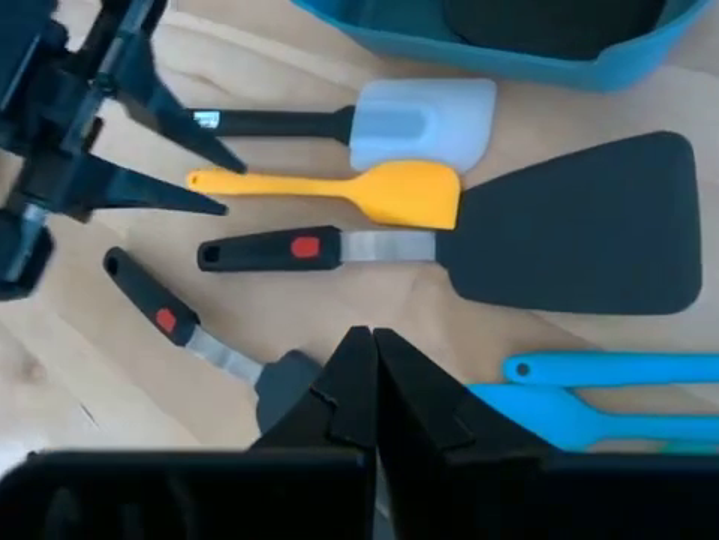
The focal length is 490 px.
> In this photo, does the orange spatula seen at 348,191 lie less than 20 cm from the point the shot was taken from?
Nope.
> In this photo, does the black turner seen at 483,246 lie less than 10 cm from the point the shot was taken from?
Nope.
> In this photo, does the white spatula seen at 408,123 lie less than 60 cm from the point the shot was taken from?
Yep.
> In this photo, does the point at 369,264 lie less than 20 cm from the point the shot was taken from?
Nope.
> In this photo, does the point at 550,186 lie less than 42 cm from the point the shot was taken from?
Yep.
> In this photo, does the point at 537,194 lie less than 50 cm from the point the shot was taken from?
Yep.
